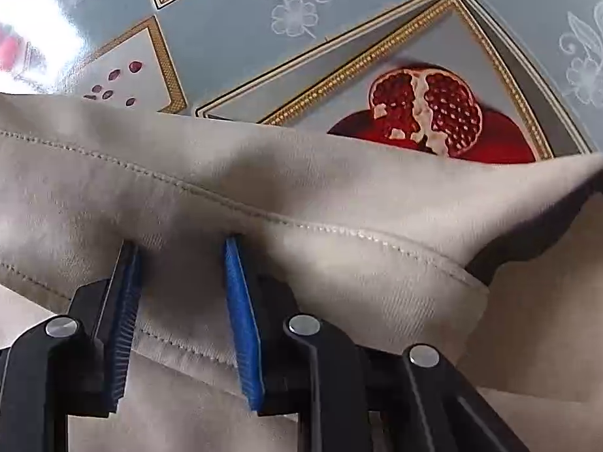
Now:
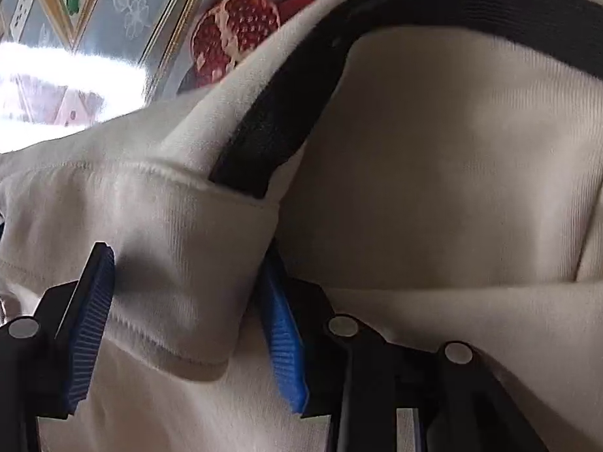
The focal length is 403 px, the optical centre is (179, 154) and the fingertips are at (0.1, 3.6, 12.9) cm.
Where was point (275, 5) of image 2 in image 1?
[480, 109]
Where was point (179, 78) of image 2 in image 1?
[342, 112]
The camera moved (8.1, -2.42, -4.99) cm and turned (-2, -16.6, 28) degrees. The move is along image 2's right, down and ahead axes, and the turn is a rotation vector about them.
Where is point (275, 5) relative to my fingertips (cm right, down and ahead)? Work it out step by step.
Match in image 1: (480, 109)
Lens distortion: too large to triangulate
Depth by eye ≈ 12.9 cm
Right of the camera ≈ 3.3 cm
Down from the camera ≈ -5.1 cm
From the fingertips = (right, down, depth) - fingertips = (3.3, -5.1, 12.9) - (0.1, 3.6, 12.9) = (3.2, -8.7, 0.0) cm
Between the fingers? no
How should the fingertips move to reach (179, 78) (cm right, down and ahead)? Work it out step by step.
Match in image 1: (342, 112)
Lens distortion: small
Corrected for the turn = (342, 112) rotated by (2, 16.6, -28) degrees = (444, -26)
Shift in x = 444 - 179 = 265 px
Pixels from centre = 444 - 179 = 265 px
Depth = (focal length * move right - pixels from centre * move ahead) / shift = (403 * 8.1 - 265 * (-4.99)) / 265 = (3264.3 - (-1322.35)) / 265 = 4586.65 / 265 = 17.3 cm
Right of the camera = (x - centre x) * depth / focal length = (179 - 179) * 17.3 / 403 = 0.0 cm
Down from the camera = (y - centre y) * depth / focal length = (78 - 154) * 17.3 / 403 = -3.3 cm
From the fingertips = (right, down, depth) - fingertips = (0.0, -3.3, 17.3) - (0.1, 3.6, 12.9) = (-0.1, -6.9, 4.4) cm
Between the fingers? no
